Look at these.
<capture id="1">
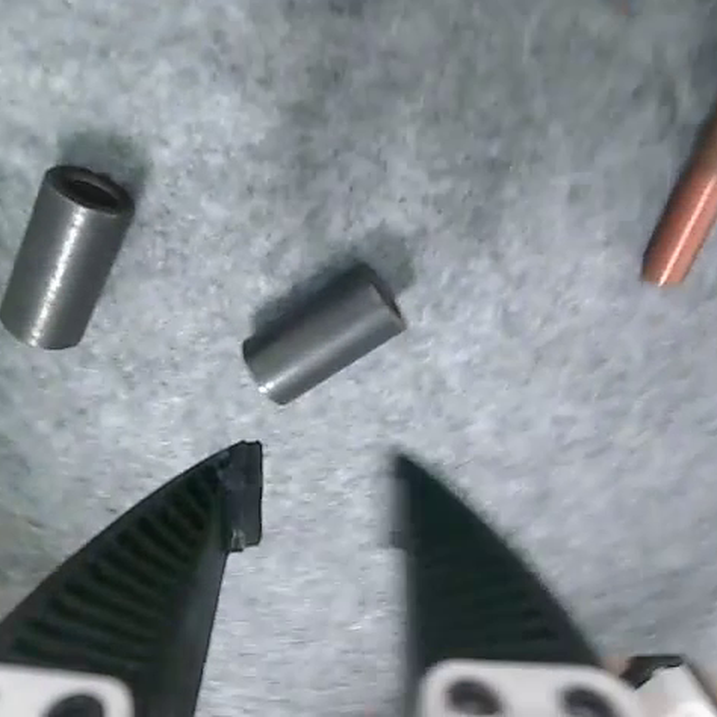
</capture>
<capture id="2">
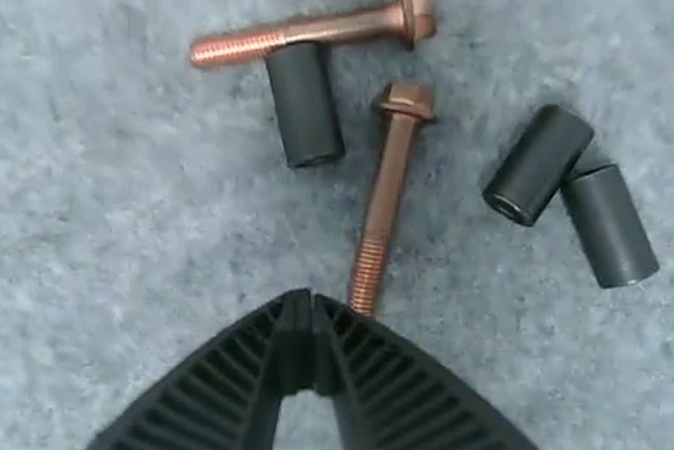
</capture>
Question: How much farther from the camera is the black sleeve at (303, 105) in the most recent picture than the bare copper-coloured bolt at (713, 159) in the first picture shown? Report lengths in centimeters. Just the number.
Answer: 2.7

